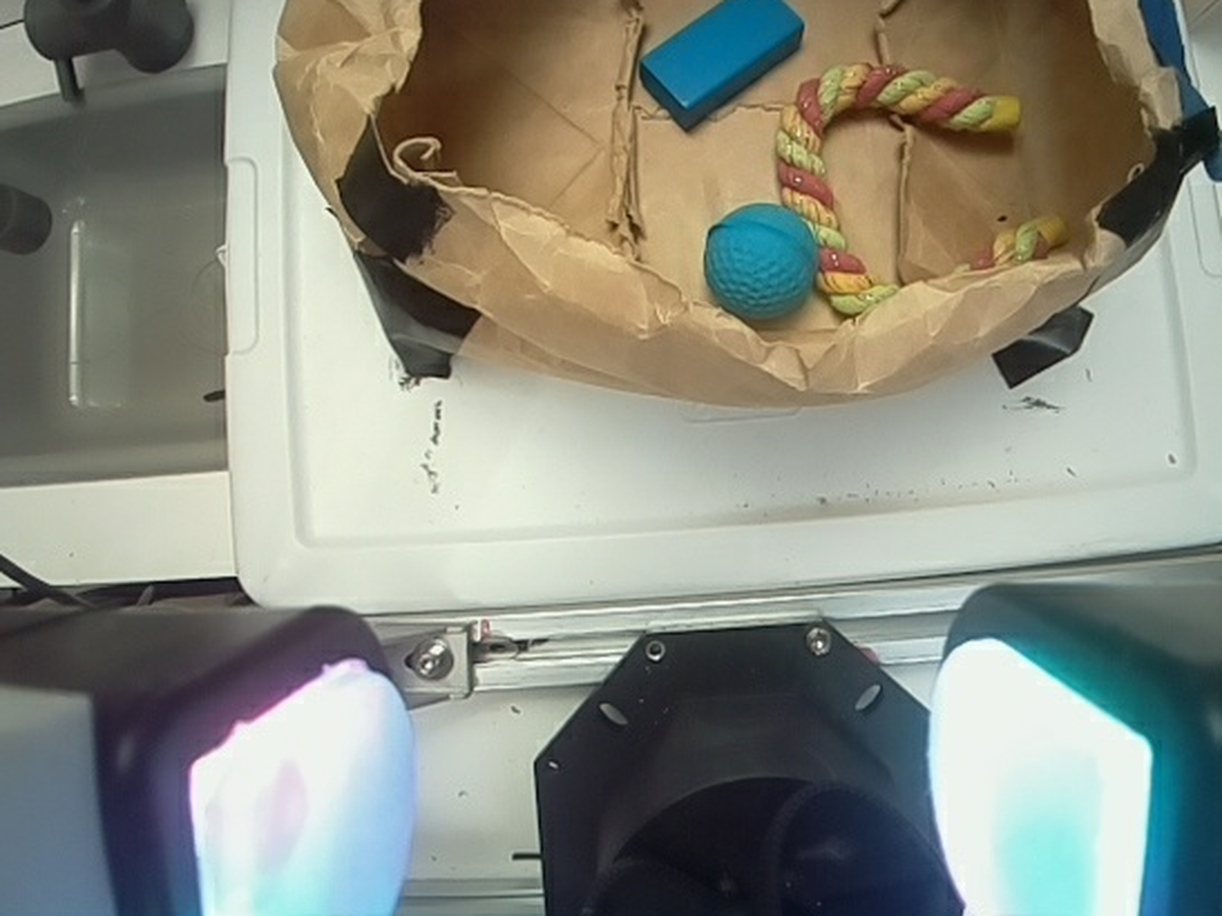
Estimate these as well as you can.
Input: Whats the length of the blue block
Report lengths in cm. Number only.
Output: 6.4
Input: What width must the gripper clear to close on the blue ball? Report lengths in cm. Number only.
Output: 4.0
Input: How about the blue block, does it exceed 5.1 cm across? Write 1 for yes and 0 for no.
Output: 0
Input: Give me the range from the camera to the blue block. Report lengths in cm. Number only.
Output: 28.2
